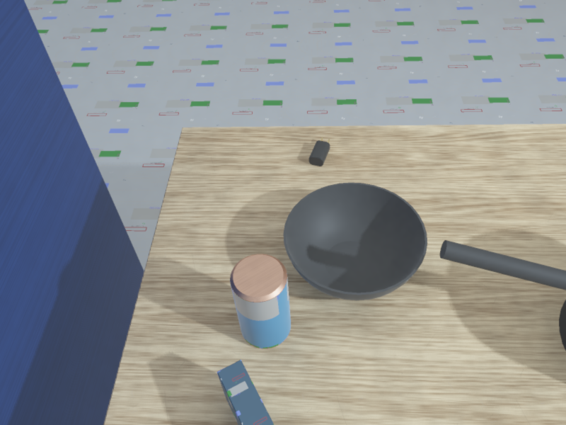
Q1. How far away does the bowl @ (355, 240) sit from the point where this was shot? Give it in inches. A rough figure will do.
A1. Depth: 30 inches.

Q2. Looking at this photo, what's the depth of the plug @ (319, 153)? Give it in inches. A rough figure will do.
A2. Around 34 inches.

Q3. Between the can @ (262, 299) and the spot at (104, 316), what's closest to the camera?
A3. The can @ (262, 299) is nearer the lens.

Q4. How far from the camera would you say the spot at (255, 336) is? Give it in inches. A rough figure will do.
A4. Roughly 25 inches from the viewpoint.

Q5. Quick one: depth of the spot at (318, 228)? Give it in inches. A rough figure will do.
A5. Close to 30 inches.

Q6. Which is farther from the spot the photo was taken from, the spot at (440, 122) or the spot at (185, 415)?
A6. The spot at (440, 122), by depth.

